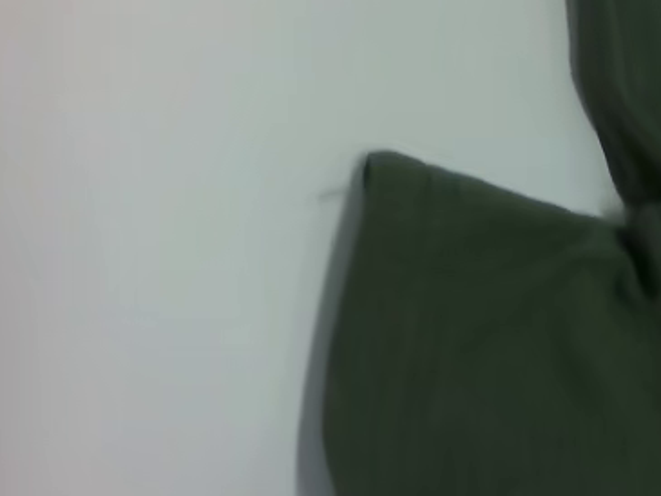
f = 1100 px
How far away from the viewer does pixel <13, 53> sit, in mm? The depth is 221 millimetres.
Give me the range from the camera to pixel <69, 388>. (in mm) The camera is 196 millimetres from pixel <69, 388>.
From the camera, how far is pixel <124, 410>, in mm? That's 198 millimetres.
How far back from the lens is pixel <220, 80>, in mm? 240 millimetres, roughly.
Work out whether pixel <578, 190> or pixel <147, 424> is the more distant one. pixel <578, 190>
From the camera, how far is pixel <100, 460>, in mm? About 192 millimetres.
